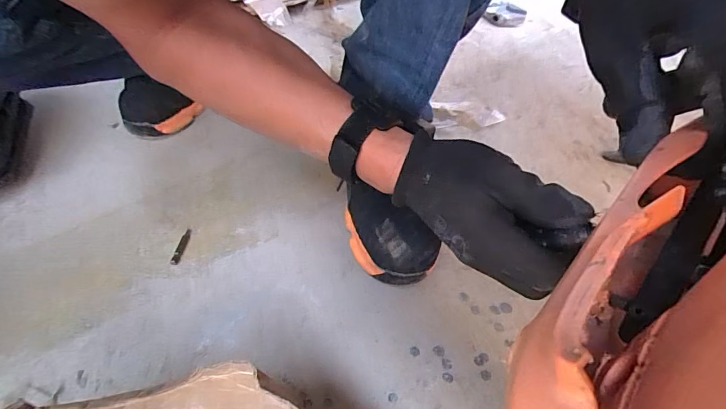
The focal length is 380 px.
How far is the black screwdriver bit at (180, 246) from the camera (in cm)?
41.2
